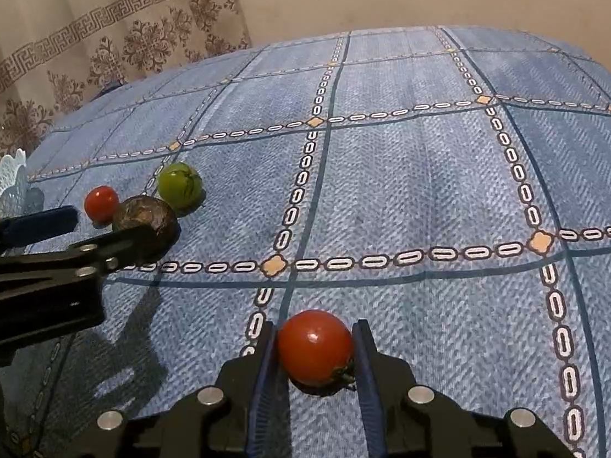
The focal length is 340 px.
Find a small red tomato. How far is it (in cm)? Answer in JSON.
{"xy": [313, 340], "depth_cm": 10.8}
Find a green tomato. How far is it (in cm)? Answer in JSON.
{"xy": [179, 183], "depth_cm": 19.3}
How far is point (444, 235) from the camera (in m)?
0.148
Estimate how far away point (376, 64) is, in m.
0.298
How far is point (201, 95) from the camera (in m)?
0.333
